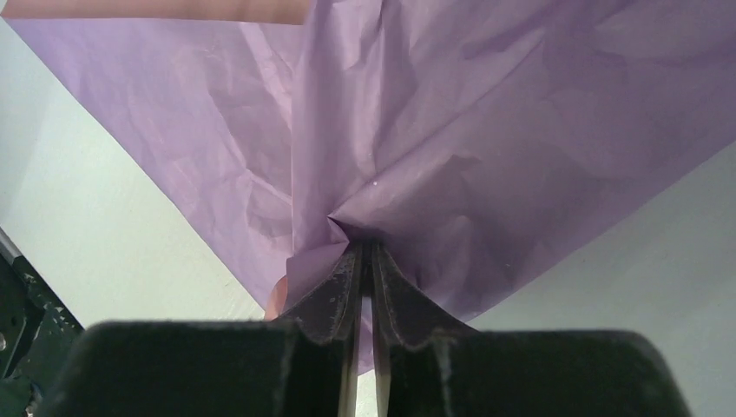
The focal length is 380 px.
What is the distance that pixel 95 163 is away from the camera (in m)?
0.215

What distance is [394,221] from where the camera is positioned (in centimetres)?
14.0

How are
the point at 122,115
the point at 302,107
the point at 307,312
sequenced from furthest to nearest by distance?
1. the point at 122,115
2. the point at 302,107
3. the point at 307,312

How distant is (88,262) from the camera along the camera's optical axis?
0.225 metres

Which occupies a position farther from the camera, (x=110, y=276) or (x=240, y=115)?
(x=110, y=276)

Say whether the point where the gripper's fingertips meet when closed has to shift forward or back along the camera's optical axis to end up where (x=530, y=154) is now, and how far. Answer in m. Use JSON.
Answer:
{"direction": "back", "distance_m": 0.023}

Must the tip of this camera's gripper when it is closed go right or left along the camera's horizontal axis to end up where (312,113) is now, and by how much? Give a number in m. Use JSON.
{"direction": "left", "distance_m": 0.022}

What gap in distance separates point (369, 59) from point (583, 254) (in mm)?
104

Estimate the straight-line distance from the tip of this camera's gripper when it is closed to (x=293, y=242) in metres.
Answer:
0.032

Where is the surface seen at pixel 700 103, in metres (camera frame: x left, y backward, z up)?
(-0.099, -0.111, 0.031)

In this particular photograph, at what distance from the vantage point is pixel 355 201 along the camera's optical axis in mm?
145

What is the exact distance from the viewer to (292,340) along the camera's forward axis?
32 millimetres

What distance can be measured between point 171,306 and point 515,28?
0.689ft

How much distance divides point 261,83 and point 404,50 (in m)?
0.067

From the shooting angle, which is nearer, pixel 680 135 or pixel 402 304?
pixel 402 304

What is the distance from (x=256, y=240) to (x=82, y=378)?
0.146m

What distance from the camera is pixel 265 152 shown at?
168mm

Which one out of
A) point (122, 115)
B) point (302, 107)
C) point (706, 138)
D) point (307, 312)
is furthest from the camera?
point (122, 115)

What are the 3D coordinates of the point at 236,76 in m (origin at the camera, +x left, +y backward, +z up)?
(0.061, -0.168, 0.060)

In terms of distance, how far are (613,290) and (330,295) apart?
0.099 m

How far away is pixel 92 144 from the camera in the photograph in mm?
214

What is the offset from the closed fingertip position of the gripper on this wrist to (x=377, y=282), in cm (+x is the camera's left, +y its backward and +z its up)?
(-0.3, 4.7, -0.3)

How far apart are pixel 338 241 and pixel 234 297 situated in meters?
0.075

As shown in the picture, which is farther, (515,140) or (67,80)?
(67,80)

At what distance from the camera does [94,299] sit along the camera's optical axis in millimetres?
227

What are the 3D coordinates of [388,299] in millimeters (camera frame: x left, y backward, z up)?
(-4, -91, -22)

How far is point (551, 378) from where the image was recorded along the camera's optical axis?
0.030 metres
